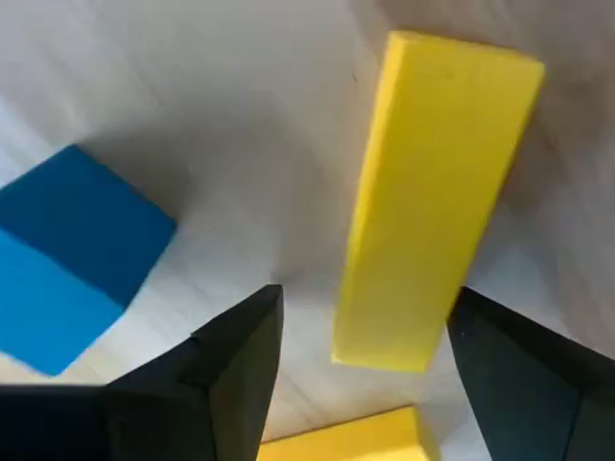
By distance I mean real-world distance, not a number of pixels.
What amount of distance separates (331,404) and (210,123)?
9.3 cm

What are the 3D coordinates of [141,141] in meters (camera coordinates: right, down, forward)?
(-0.035, -0.019, 0.090)

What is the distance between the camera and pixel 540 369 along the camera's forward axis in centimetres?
6.6

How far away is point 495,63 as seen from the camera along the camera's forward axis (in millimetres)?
66

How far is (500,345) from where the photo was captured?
0.08 m

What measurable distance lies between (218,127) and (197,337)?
0.04 m

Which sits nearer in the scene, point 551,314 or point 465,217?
point 465,217

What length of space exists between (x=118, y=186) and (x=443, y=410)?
11.3 centimetres

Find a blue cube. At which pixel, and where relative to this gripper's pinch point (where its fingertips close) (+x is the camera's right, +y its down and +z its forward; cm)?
[44,261], offset (-6.2, -1.5, -3.5)

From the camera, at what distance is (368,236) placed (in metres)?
0.08

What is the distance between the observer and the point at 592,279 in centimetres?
9.8

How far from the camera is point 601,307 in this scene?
4.02 inches

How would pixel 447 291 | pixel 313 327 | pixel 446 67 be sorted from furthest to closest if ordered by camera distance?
pixel 313 327, pixel 447 291, pixel 446 67

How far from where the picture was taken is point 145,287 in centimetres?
11.1

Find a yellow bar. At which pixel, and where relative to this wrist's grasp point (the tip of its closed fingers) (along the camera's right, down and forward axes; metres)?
(436, 192), offset (0.007, -0.027, -0.032)

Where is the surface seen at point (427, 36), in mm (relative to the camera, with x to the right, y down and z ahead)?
(20, -33, 69)

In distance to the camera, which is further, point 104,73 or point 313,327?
point 313,327

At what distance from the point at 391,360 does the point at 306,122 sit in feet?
0.19

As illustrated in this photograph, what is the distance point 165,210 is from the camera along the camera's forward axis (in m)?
0.10
